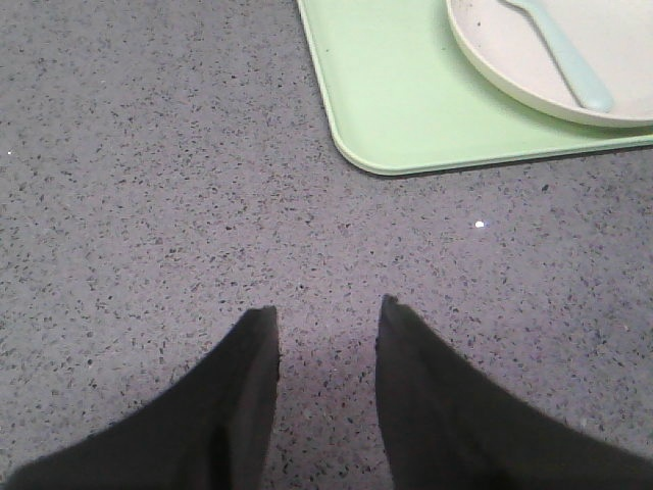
Q1. In terms of depth, which comes first from the camera: the surface at (301, 155) or the surface at (305, 432)?
A1. The surface at (305, 432).

Q2. Which lies at the greater depth: the surface at (67, 351) or the surface at (541, 45)?
A2. The surface at (541, 45).

Q3. The surface at (223, 353) is how far from the camera? A rough figure will do.
A3. 93 mm.

Q4. Is the surface at (423, 427) in excess of 36 mm from the lens? Yes or no?
A4. Yes.

